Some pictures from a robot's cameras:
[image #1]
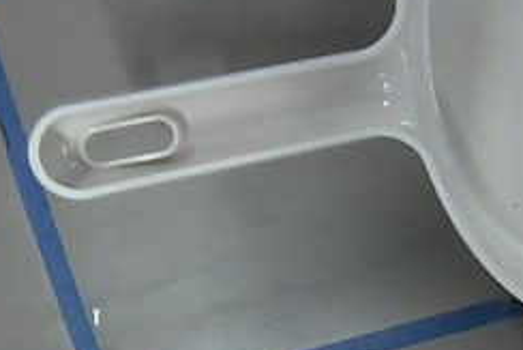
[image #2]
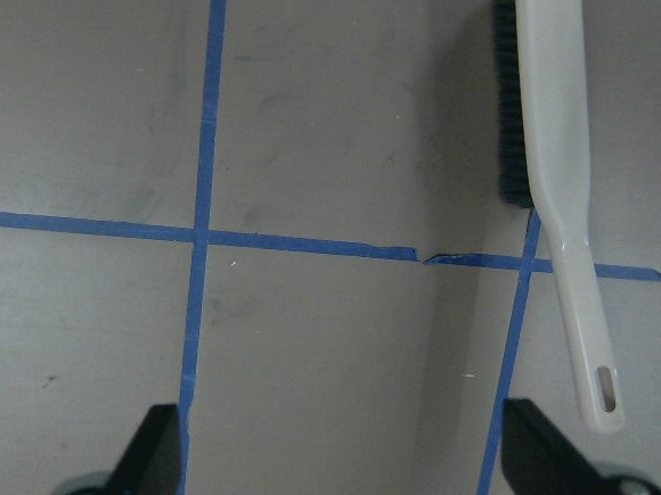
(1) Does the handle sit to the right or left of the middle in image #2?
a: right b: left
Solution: a
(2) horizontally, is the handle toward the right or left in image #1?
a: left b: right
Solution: a
